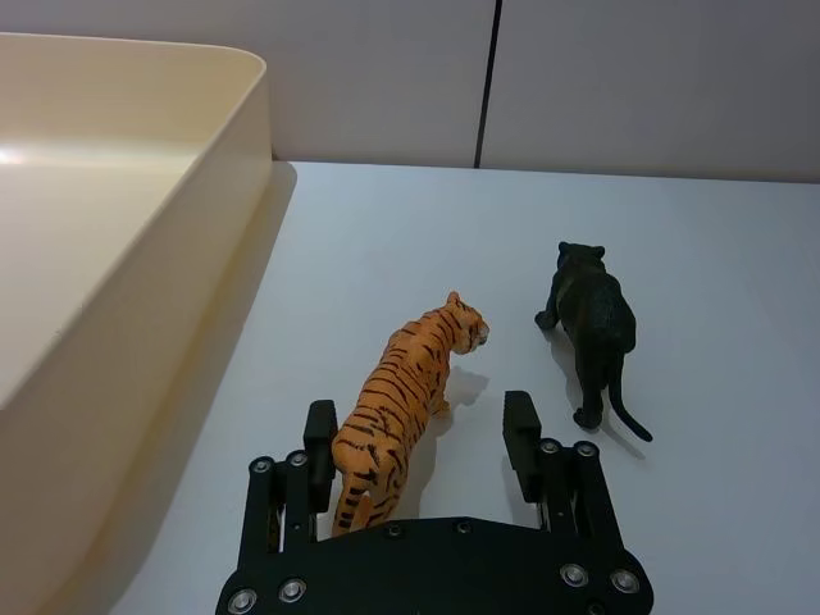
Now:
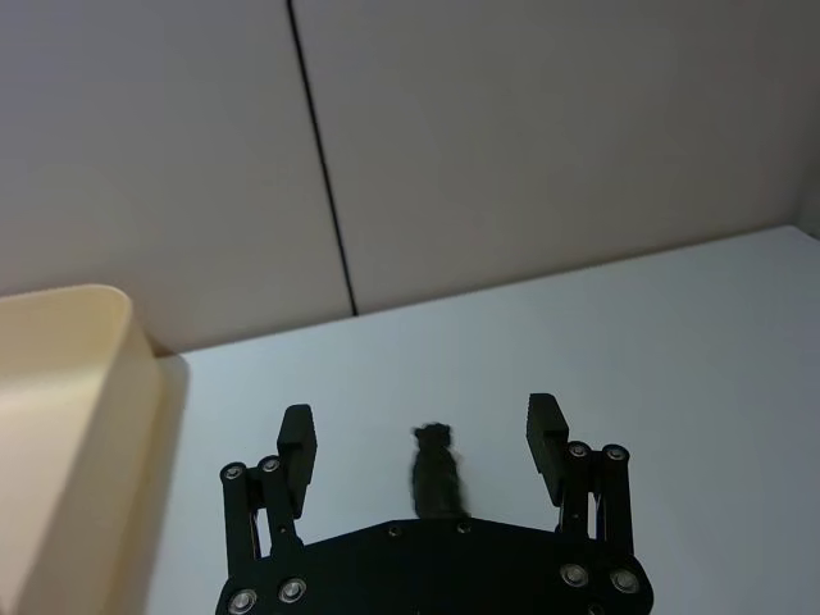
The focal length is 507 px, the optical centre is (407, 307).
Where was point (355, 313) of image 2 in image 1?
[477, 165]
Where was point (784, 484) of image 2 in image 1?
out of view
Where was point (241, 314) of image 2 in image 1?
[360, 134]
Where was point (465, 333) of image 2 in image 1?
[597, 208]
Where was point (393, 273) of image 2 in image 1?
[533, 128]
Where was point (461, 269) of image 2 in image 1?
[606, 144]
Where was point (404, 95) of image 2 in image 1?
out of view
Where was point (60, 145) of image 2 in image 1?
out of view
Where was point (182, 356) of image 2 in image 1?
[290, 164]
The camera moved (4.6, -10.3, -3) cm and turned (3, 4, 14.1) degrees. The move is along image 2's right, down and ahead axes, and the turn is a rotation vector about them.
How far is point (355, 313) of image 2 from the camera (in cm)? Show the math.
Match in image 1: (477, 165)
Lens distortion: small
With the camera's turn undone = (477, 165) rotated by (-3, -4, -14.1) degrees = (408, 185)
Disparity in y = 185 - 313 = -128 px
Pixels from centre = 185 - 307 = -122 px
Depth = (focal length · move down - pixels from centre · move ahead) / disparity = (507 · (-10.3) - (-122) · (-3)) / (-128) = (-5222.1 - 366) / (-128) = -5588.1 / (-128) = 43.7 cm
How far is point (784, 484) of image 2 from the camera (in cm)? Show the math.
Match in image 1: out of view, so can't triangulate
Depth ≈ 29.1 cm
